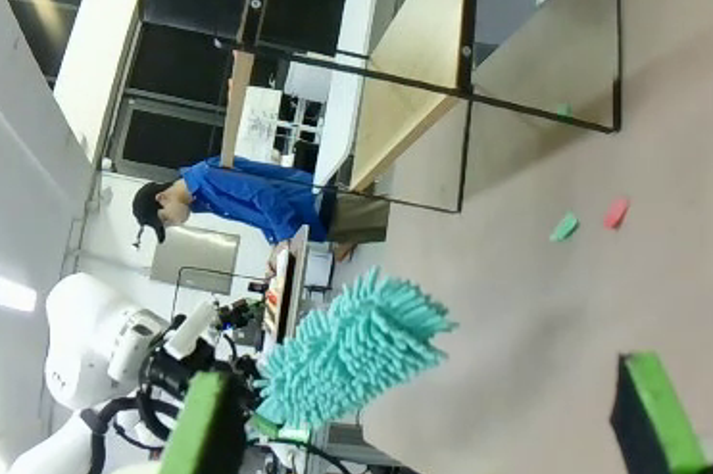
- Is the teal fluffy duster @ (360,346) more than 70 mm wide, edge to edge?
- Yes
